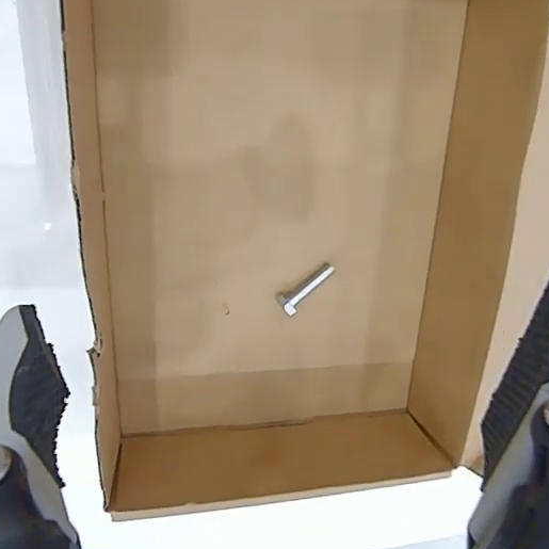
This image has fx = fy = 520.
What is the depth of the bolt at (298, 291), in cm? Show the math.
Physical size ≈ 4.0 cm
Opposite edges: (282, 308), (327, 263)
Size in the image = sqrt((327 - 282)^2 + (308 - 263)^2) = 64 px
Distance from the camera = focal length * physical size / size in the image = 520 * 4.0 / 64 = 32.5 cm
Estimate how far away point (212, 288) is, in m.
0.31
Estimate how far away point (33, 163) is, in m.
0.27
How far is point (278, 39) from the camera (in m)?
0.27
